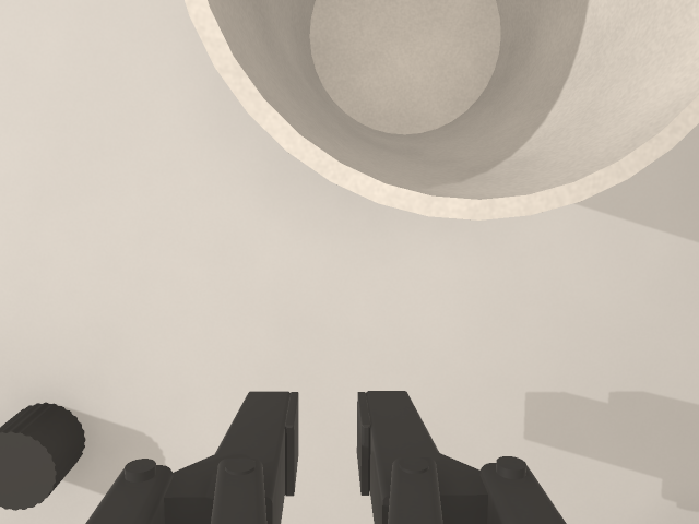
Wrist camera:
est. distance the surface at <246, 58> to the surface at <240, 106> - 8.9 centimetres
less depth (the surface at <246, 58> vs the cap at pixel <37, 453>) - the surface at <246, 58>
3D distance between the cap at pixel <37, 453> and the surface at <676, 439> - 19.6 centimetres
the surface at <249, 307> depth value - 18.7 centimetres
depth at the surface at <240, 106> - 17.7 centimetres
